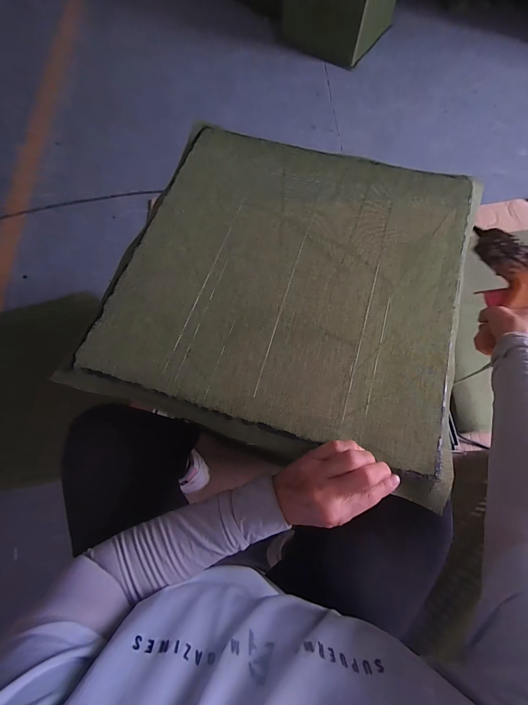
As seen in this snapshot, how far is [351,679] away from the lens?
23.4cm

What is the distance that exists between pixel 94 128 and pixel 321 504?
1746 millimetres

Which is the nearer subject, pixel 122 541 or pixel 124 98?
pixel 122 541

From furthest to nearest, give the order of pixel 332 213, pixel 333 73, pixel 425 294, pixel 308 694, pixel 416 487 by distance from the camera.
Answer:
pixel 333 73 → pixel 332 213 → pixel 425 294 → pixel 416 487 → pixel 308 694

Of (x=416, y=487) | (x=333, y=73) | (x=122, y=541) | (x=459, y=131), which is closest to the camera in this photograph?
(x=416, y=487)

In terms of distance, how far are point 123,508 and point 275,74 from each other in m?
1.765

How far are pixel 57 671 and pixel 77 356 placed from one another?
255 mm

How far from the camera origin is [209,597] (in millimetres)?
292

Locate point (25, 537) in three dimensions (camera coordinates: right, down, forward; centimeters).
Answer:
(-60.9, 47.4, 75.1)

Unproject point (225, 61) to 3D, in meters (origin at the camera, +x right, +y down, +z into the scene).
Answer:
(-0.174, -1.336, 1.389)

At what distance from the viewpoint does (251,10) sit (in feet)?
5.125

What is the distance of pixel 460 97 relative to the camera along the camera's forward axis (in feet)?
4.260

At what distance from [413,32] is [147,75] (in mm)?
1321

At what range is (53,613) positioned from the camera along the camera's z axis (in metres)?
0.240

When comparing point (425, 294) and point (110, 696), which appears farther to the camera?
point (425, 294)

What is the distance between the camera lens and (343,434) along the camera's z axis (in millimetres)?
301

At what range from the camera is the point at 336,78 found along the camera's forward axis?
1.397 meters

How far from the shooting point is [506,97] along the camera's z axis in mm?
1332

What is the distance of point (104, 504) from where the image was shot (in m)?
0.412

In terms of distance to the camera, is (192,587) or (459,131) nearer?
(192,587)

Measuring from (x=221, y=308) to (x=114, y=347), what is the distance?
12.6 cm

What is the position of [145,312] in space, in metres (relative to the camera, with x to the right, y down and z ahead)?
(-0.138, -0.047, 0.347)

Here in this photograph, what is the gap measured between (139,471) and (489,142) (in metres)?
1.729
